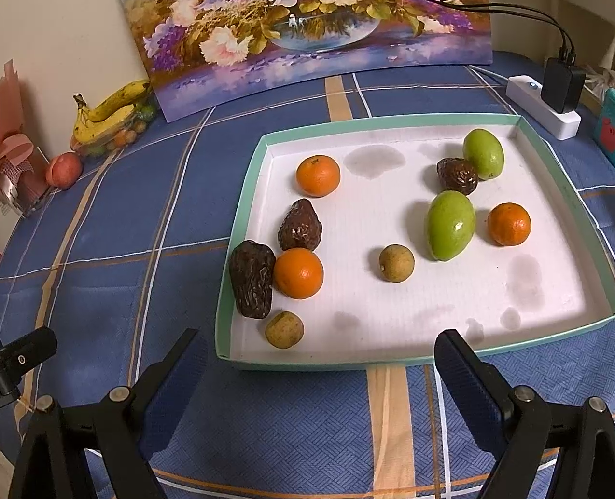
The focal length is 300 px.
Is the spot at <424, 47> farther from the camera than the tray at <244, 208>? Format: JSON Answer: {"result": true}
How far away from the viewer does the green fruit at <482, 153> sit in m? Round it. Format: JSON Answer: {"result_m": 0.21}
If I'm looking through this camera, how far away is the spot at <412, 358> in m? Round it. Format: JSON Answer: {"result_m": 0.15}
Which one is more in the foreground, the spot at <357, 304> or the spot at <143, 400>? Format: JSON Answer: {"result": "spot at <143, 400>"}
